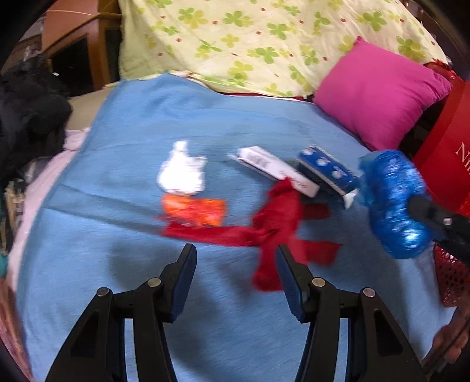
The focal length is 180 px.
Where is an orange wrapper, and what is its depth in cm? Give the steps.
Position in the image: (197, 210)
Edges: (162, 208), (225, 215)
Size in pixels = sqrt((225 - 162)**2 + (215 - 208)**2) = 63 px
Real size ~ 6.9 cm
Distance = focal length * real size / size in pixels = 180 * 6.9 / 63 = 19.7 cm
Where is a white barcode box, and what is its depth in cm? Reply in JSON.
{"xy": [273, 168], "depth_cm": 21.2}
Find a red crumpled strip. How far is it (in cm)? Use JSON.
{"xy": [273, 226], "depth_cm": 16.4}
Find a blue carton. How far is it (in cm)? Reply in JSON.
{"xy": [326, 168], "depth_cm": 18.7}
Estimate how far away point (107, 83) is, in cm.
52.4
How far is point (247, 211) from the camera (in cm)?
21.0
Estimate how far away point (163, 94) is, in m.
0.382
